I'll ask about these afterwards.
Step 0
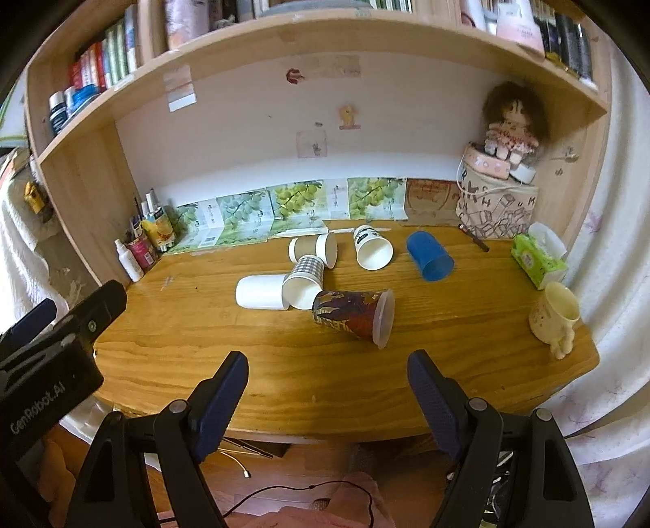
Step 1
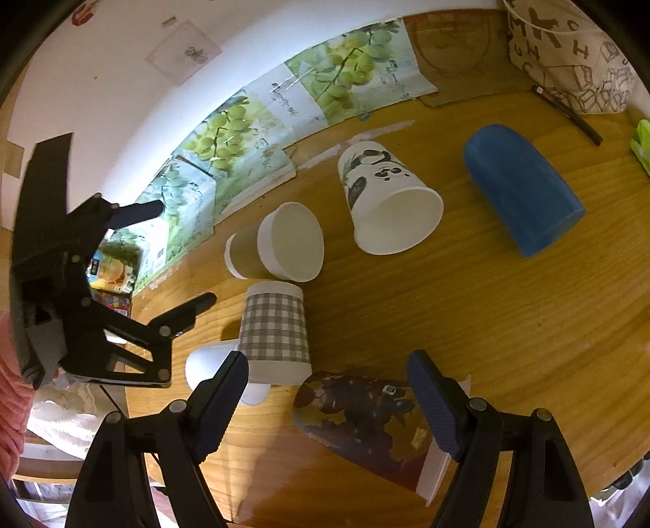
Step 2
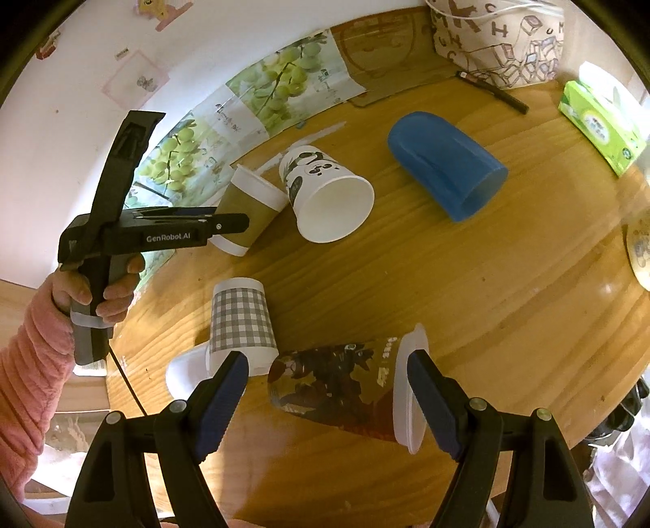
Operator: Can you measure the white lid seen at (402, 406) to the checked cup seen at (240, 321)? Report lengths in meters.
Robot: 0.143 m.
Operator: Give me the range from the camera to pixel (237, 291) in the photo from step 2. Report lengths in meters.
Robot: 0.213 m.
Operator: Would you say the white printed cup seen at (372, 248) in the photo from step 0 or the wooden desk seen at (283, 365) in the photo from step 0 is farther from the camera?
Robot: The white printed cup.
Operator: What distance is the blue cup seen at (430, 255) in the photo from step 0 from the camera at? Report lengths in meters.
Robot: 0.434 m.
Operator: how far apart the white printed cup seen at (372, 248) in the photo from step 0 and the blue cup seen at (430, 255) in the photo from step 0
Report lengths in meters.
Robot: 0.115 m.
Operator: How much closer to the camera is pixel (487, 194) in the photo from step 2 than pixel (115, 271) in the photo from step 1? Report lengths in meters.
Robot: 0.234 m.
